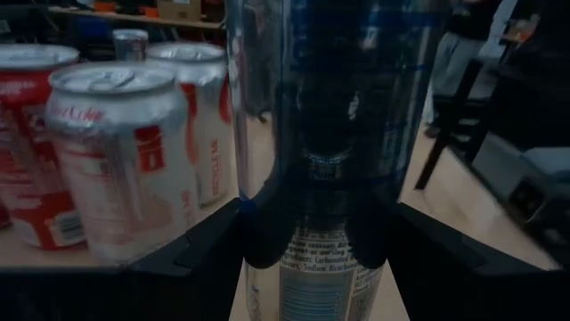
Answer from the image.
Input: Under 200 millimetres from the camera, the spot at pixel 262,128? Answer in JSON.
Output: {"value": true}
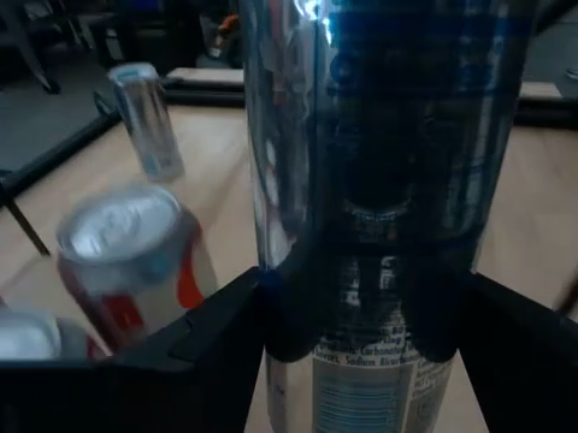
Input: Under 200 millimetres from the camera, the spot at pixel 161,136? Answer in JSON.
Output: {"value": false}
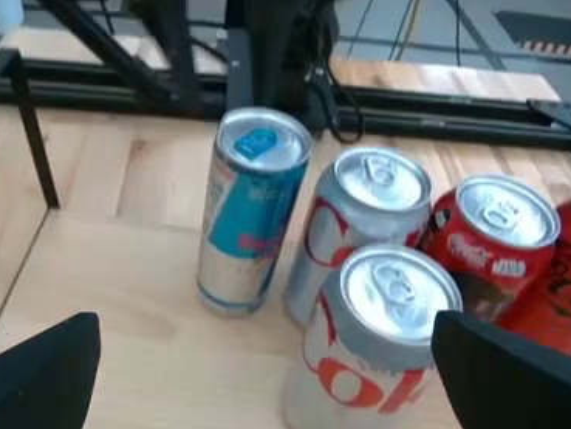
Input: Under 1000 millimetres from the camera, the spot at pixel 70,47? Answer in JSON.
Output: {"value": true}
